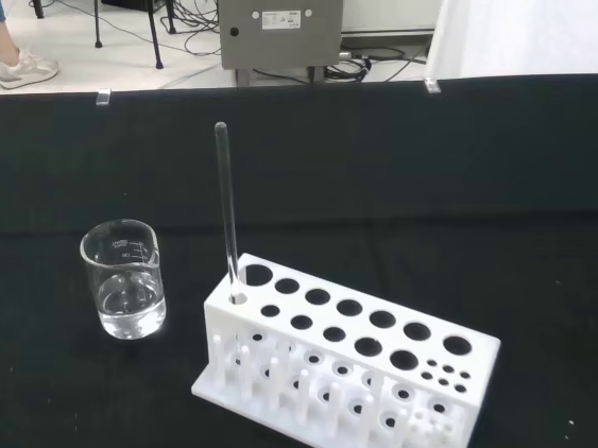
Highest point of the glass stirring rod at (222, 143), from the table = 24.7 centimeters.
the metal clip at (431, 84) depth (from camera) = 100.4 centimeters.
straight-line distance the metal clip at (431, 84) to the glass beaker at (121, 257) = 60.6 centimeters.
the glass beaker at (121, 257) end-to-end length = 11.5 centimeters.
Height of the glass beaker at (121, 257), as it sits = 9.9 centimeters.
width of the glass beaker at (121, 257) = 6.4 centimeters.
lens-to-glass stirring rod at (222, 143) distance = 45.1 centimeters.
